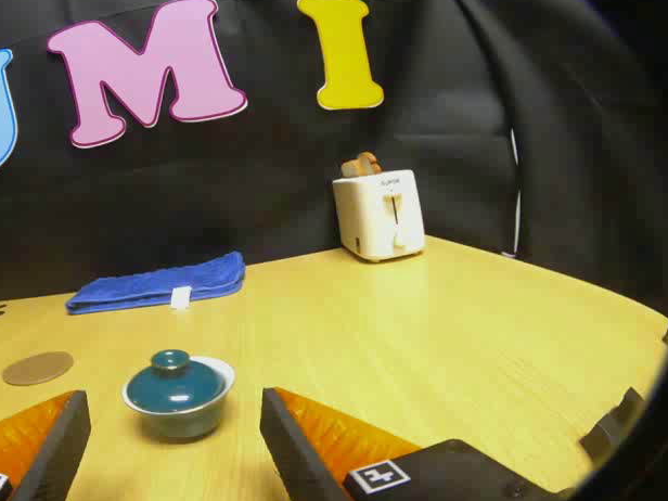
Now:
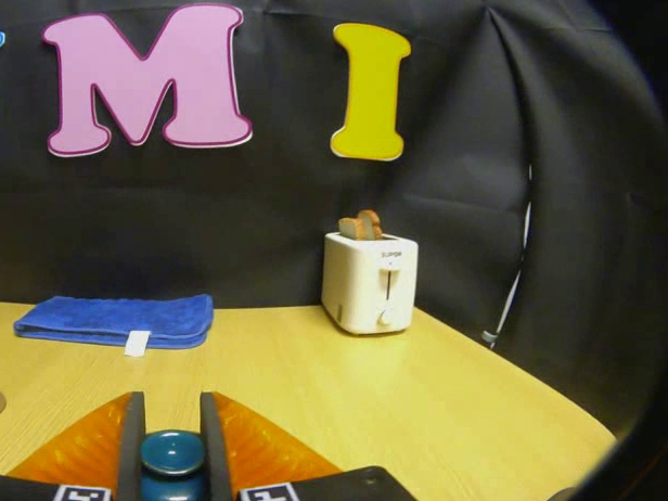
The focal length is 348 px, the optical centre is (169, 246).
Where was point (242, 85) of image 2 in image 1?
[229, 62]
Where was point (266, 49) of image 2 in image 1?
[243, 29]
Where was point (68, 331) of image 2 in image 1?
[117, 300]
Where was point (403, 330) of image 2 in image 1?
[420, 251]
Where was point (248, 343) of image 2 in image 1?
[281, 282]
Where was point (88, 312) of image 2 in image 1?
[131, 284]
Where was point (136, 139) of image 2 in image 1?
[148, 122]
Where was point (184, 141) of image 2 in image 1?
[190, 117]
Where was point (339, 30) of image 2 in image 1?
[303, 3]
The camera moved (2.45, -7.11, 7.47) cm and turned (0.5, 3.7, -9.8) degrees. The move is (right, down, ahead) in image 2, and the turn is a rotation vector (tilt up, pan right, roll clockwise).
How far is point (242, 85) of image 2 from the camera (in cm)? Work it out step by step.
In image 1: (229, 62)
Lens distortion: too large to triangulate
Depth ≈ 56.1 cm
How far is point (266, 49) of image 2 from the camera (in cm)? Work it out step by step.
In image 1: (243, 29)
Lens distortion: too large to triangulate
Depth ≈ 52.7 cm
